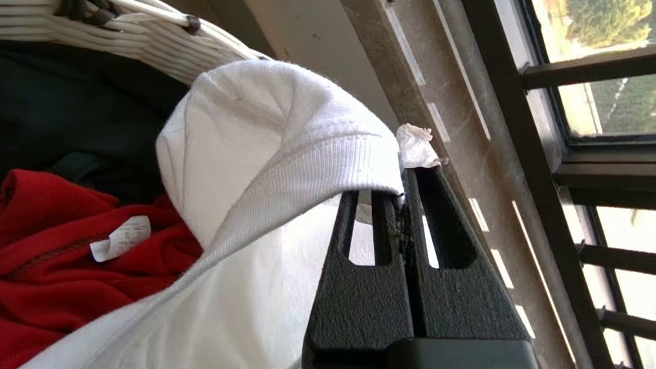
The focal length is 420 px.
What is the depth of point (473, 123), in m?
0.449
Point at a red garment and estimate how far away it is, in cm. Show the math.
Position in the image: (35, 256)
Edges: (1, 192), (76, 328)
Span in pixels = √((76 − 1)² + (328 − 192)²) = 155 px
Physical span ≈ 6.1 cm
Depth = focal length × physical span / span in pixels = 420 × 6.1 / 155 = 16.5 cm
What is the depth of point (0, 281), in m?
0.158
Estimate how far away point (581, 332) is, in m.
0.597
